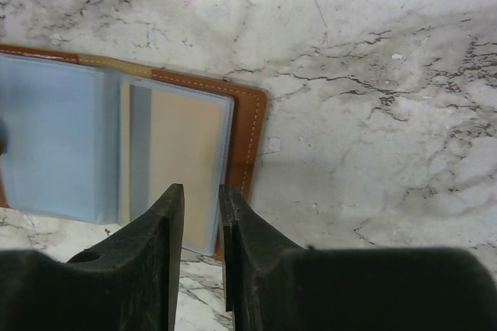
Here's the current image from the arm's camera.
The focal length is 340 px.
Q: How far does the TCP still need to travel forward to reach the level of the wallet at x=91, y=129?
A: roughly 0.043 m
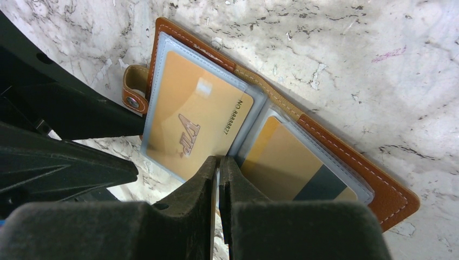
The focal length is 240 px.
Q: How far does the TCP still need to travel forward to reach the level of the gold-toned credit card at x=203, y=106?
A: roughly 0.016 m
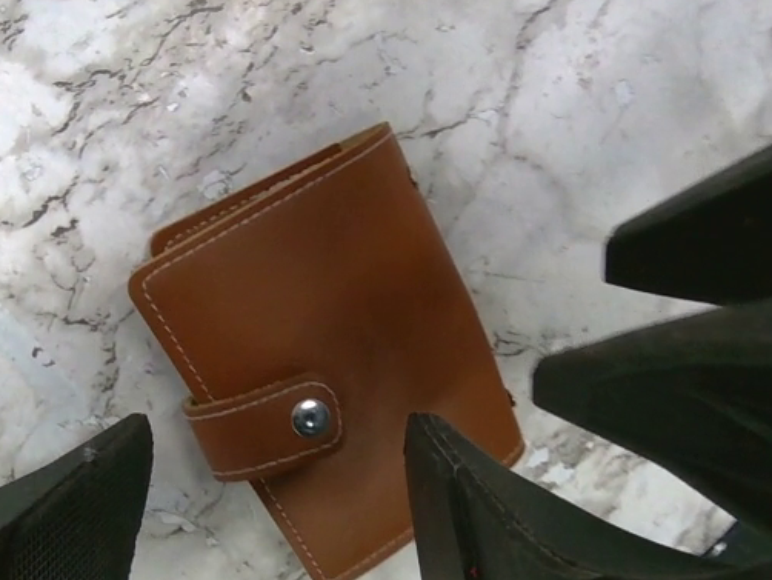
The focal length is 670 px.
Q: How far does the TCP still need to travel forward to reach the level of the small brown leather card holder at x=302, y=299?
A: roughly 0.033 m
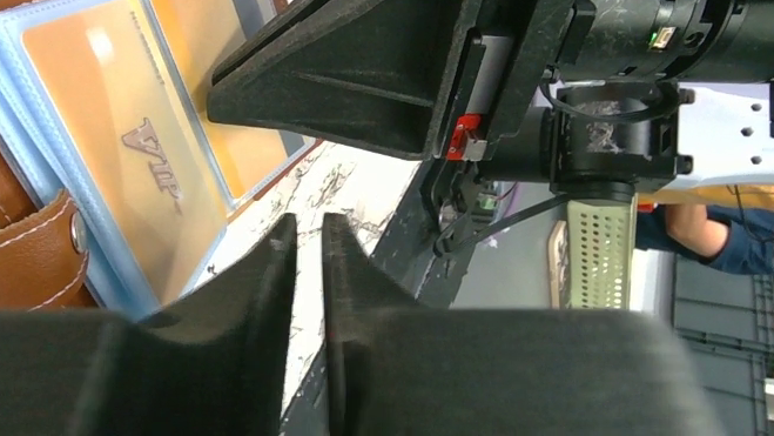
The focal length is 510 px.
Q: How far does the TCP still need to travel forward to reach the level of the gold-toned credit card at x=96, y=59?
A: roughly 0.031 m
